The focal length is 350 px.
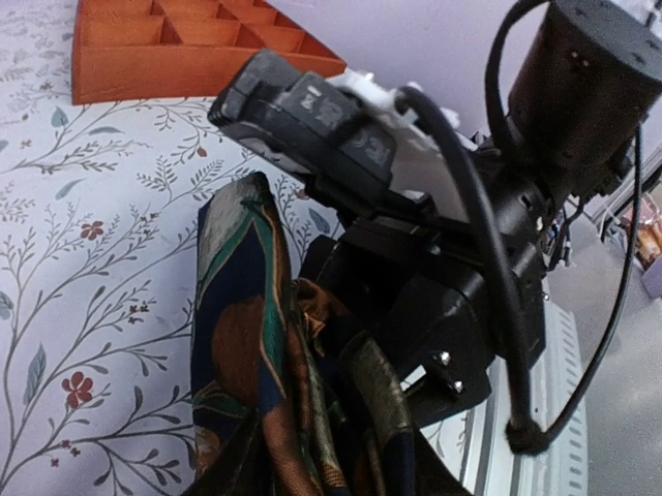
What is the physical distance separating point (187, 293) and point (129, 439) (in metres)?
0.08

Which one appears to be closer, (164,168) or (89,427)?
(89,427)

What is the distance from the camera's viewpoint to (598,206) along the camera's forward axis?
0.53 metres

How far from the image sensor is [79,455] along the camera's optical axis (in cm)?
9.8

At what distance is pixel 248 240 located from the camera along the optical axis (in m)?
0.11

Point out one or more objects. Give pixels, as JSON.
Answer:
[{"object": "tie", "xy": [248, 351]}]

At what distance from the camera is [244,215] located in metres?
0.11

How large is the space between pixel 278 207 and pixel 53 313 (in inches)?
6.01

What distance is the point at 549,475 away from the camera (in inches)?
6.53

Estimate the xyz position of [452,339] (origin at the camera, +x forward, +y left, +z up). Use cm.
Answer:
(9.6, -3.6, -2.8)

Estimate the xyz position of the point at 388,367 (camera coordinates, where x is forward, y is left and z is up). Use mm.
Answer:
(80, -15, -30)

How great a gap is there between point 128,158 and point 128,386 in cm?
15.2

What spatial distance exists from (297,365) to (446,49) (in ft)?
1.80

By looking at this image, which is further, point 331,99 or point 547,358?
point 547,358

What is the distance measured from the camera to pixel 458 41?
18.12 inches

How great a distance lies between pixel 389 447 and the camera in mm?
67

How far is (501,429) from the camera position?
0.593ft

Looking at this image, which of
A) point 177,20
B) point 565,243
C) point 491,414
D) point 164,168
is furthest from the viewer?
point 565,243
